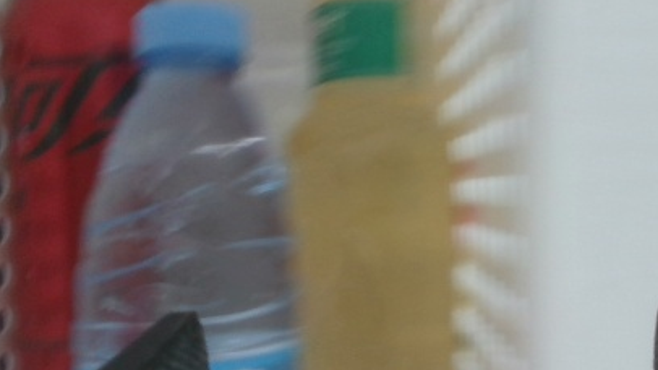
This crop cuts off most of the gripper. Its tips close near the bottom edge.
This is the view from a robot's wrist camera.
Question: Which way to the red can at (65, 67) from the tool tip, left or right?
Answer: left

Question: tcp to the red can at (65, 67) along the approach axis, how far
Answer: 5.3 inches

